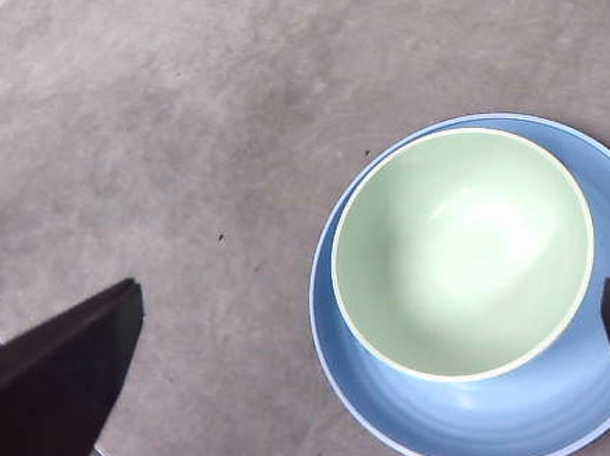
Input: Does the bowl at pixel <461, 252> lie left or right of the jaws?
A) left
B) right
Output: B
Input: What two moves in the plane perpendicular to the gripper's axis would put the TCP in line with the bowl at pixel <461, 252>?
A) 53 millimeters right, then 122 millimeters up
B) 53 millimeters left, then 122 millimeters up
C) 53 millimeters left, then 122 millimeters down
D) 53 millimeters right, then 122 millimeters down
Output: D
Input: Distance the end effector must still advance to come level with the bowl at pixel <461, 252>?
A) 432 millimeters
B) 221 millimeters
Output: B
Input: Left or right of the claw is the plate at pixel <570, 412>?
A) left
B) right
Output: B
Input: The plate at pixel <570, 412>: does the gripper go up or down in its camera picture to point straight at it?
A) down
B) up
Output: A
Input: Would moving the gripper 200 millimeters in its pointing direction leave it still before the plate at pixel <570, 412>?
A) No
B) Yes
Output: A
